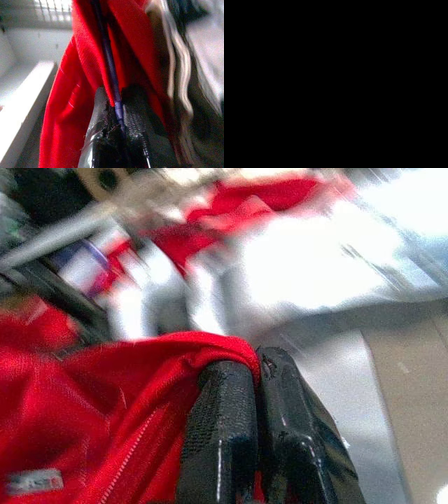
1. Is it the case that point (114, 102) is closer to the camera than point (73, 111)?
Yes.
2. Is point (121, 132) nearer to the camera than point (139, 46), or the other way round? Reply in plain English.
Point (121, 132), by the look of it.
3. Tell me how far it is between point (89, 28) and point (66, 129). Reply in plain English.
Around 84 millimetres.
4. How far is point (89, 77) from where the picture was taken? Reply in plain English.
Somewhere near 96 millimetres.
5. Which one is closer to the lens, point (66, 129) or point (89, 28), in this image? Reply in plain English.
Point (89, 28) is the nearer one.
